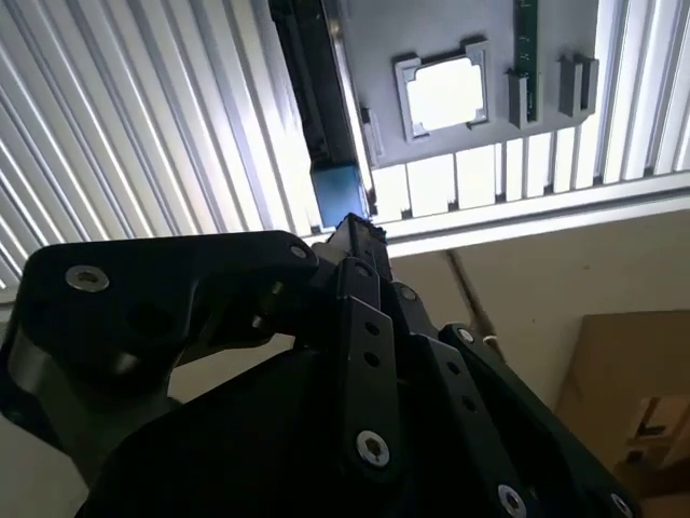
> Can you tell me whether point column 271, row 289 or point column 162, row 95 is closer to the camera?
point column 271, row 289
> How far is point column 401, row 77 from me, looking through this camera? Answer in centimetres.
28.6 cm
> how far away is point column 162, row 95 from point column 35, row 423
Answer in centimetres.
28.9 cm
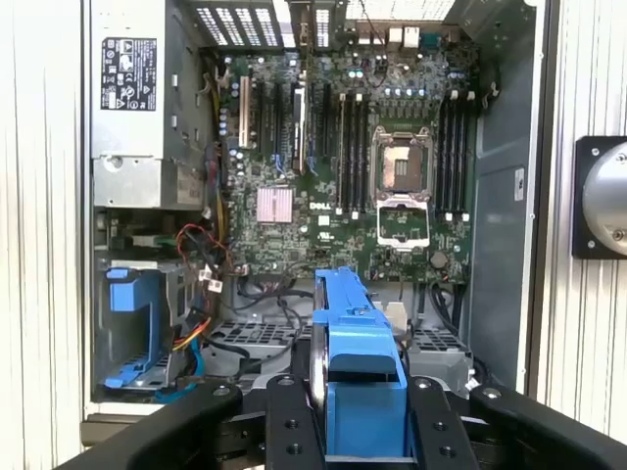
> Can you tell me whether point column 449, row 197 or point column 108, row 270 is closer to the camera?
point column 108, row 270
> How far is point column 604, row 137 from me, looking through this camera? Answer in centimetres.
49.7 cm
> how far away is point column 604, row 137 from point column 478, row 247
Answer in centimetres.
22.7 cm
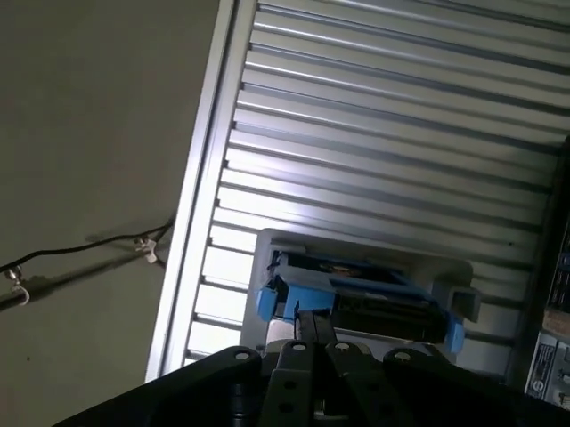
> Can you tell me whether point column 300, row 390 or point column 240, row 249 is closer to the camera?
point column 300, row 390
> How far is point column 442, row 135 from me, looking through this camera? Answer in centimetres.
34.6 cm
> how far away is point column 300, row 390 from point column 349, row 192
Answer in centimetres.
28.2 cm
